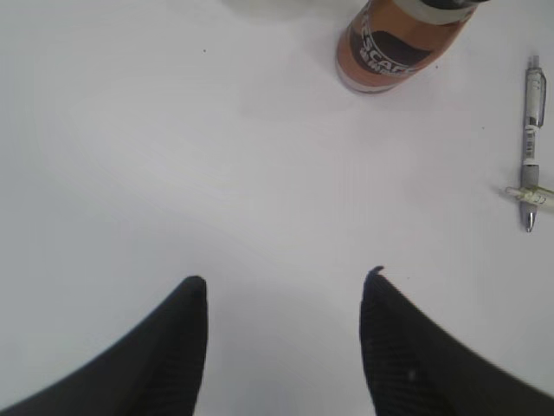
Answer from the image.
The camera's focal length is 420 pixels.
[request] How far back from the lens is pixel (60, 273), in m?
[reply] Looks like 0.285m.
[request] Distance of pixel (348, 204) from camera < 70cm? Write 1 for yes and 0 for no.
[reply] 1
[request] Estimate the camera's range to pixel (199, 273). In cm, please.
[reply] 30.2cm, roughly.
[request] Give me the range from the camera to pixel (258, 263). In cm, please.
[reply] About 31.0cm from the camera.
